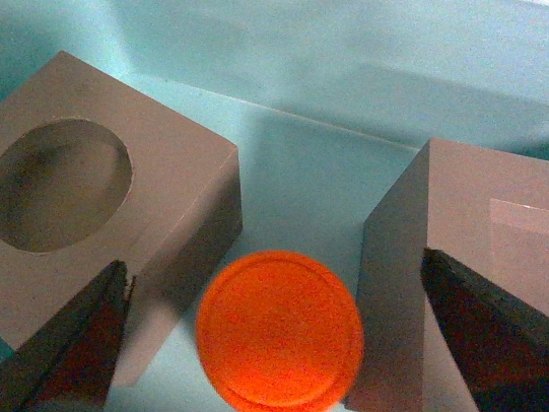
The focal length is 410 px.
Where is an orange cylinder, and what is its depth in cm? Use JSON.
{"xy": [279, 329], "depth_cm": 11.8}
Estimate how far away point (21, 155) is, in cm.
15.0
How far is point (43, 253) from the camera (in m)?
0.126
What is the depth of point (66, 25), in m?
0.207
